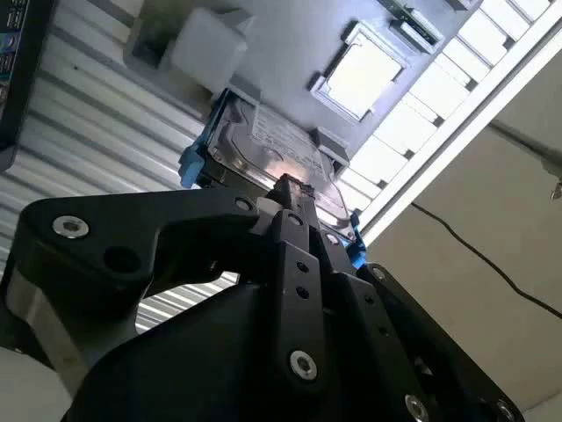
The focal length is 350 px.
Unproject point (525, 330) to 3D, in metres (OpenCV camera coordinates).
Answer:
(1.169, 0.556, 1.645)

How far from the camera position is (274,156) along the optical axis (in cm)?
21.0

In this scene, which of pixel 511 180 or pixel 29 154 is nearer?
pixel 29 154

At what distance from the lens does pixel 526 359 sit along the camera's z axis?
1776 millimetres

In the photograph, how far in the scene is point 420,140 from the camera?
334 mm

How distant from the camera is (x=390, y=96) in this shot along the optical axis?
30.1cm

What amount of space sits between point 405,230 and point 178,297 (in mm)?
1097

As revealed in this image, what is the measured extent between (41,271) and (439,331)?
9.7cm

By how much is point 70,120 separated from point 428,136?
1.106 feet

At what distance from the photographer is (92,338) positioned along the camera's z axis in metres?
0.063

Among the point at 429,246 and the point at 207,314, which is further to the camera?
the point at 429,246

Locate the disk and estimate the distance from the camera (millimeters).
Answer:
(271,155), 210 millimeters

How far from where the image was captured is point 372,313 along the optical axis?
84 millimetres

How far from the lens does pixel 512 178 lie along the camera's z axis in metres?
1.218

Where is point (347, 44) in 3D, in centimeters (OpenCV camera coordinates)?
(5.3, -13.6, 27.6)

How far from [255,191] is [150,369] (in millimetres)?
135

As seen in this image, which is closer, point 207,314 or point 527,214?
point 207,314

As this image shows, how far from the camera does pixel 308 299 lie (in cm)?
8.0
